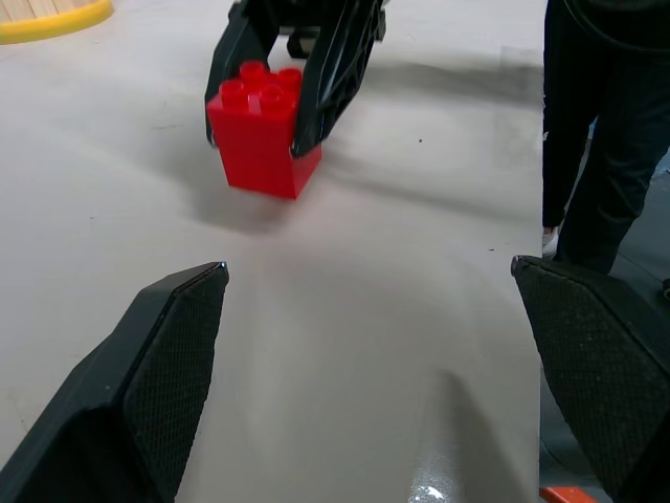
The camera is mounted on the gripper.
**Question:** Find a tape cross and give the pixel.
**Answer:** not in frame

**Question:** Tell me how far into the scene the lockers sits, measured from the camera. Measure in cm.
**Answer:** not in view

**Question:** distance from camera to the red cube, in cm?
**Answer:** about 14.5 centimeters

